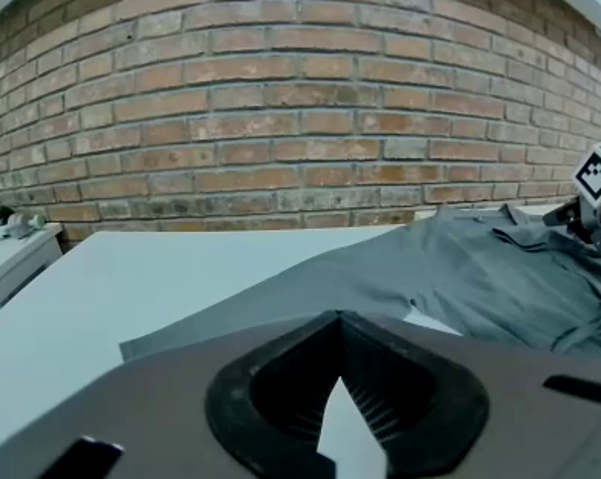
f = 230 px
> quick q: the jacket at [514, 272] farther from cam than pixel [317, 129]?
no
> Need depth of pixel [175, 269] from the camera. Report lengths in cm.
about 38.7 cm
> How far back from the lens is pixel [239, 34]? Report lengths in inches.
about 13.9 in
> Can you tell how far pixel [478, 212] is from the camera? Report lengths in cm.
about 46.7 cm
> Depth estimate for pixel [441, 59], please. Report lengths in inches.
about 14.3 in
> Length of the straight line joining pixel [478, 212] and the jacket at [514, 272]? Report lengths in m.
about 0.262 m
